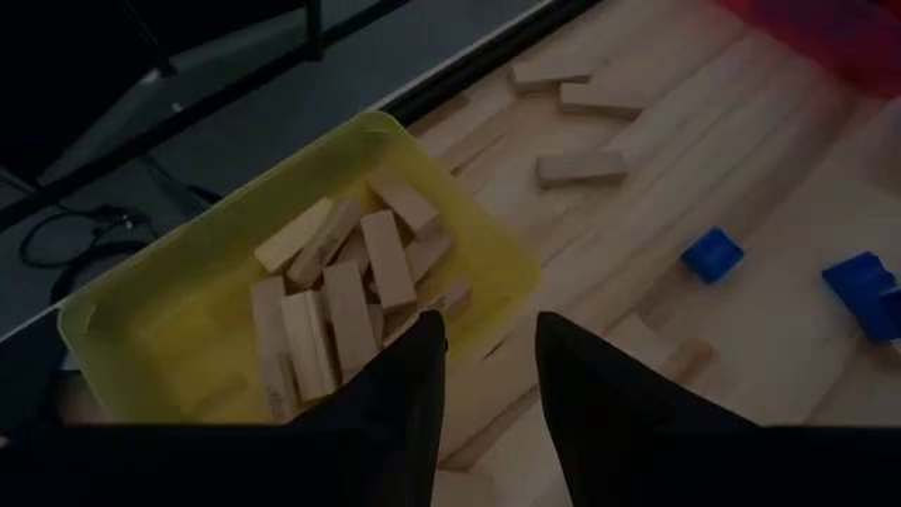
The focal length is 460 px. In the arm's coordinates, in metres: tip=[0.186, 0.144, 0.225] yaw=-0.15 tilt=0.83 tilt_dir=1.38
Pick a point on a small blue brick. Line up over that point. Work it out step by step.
Small blue brick: at (714, 254)
Spot straight below the gripper: (455, 440)
Offset right in the picture ≈ 0.202 m
Offset up in the picture ≈ 0.134 m
Picture right, in the arm's axes = (cos(yaw), sin(yaw)) = (cos(-0.15), sin(-0.15)) = (0.989, -0.149)
Picture up, in the arm's axes = (-sin(yaw), cos(yaw)) = (0.149, 0.989)
Move = offset right · picture right + offset up · picture up = 0.202 · (0.989, -0.149) + 0.134 · (0.149, 0.989) = (0.220, 0.102) m
Target = tip + move = (0.186, 0.144) + (0.220, 0.102) = (0.406, 0.246) m
Length of the move = √(0.220² + 0.102²) = 0.242 m
Lined up before moving (within 0.02 m)? 0.242 ≥ 0.02, so no
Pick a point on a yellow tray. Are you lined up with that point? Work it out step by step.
Yellow tray: at (155, 323)
Spot straight below the gripper: (455, 440)
Offset right in the picture ≈ -0.224 m
Offset up in the picture ≈ 0.079 m
Picture right, in the arm's axes = (cos(yaw), sin(yaw)) = (cos(-0.15), sin(-0.15)) = (0.989, -0.149)
Picture up, in the arm's axes = (-sin(yaw), cos(yaw)) = (0.149, 0.989)
Move = offset right · picture right + offset up · picture up = -0.224 · (0.989, -0.149) + 0.079 · (0.149, 0.989) = (-0.210, 0.112) m
Target = tip + move = (0.186, 0.144) + (-0.210, 0.112) = (-0.024, 0.256) m
Length of the move = √((-0.210)² + 0.112²) = 0.238 m
Lined up (within 0.02 m)? 0.238 ≥ 0.02, so no
